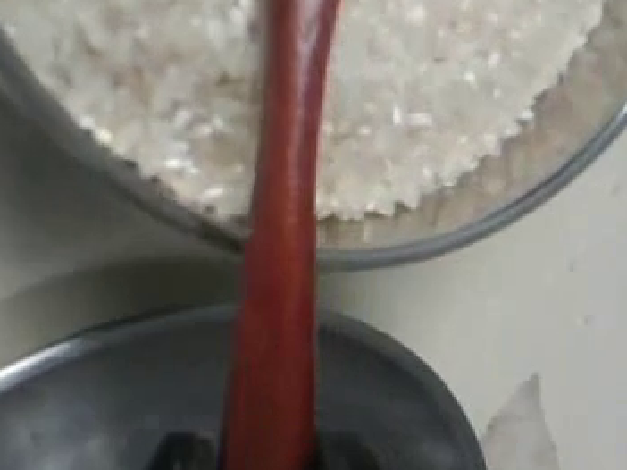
The spot at (404,351) is at a depth of 210 mm.
As the crow flies, the spot at (261,440) to the spot at (177,134) is 41 mm.
In camera coordinates, the spot at (197,222) has a depth of 116 mm.
The direct distance between the spot at (197,222) and the spot at (327,260) works out to 22 mm.
The camera's distance to the spot at (177,134) comes out to 115 mm.
The spot at (533,215) appears at a camera distance of 247 mm.
The photo places the spot at (261,440) at a depth of 103 mm.
The vector from the spot at (404,351) to the spot at (56,285) has a length of 84 mm.
